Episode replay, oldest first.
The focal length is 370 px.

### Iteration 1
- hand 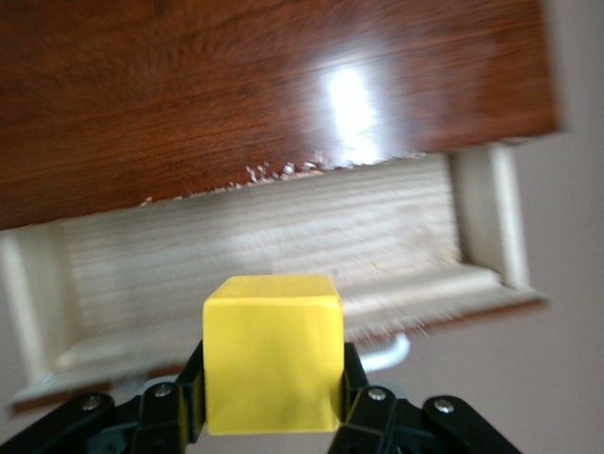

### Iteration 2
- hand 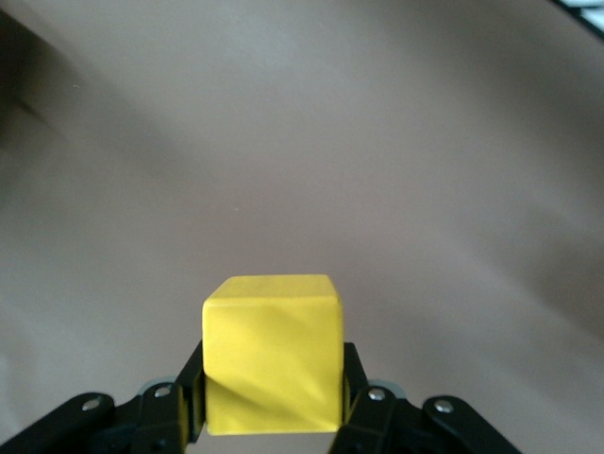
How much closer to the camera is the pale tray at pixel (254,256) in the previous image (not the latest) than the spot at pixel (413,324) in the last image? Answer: 21.7 cm
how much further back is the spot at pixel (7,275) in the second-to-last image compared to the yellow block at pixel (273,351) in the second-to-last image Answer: 8.8 cm
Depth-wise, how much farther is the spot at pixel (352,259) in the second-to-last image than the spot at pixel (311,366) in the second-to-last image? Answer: 15.0 cm
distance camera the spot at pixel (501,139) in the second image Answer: 43.6 cm
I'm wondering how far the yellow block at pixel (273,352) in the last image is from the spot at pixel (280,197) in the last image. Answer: 36.3 cm
